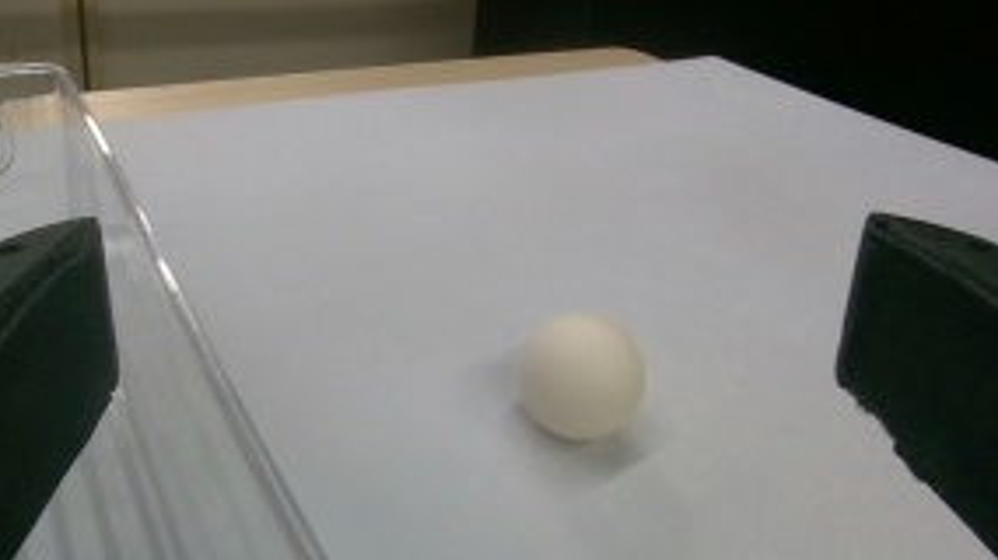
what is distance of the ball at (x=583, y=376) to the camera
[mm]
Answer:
224 millimeters.
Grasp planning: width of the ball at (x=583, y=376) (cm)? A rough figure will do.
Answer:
4 centimeters.
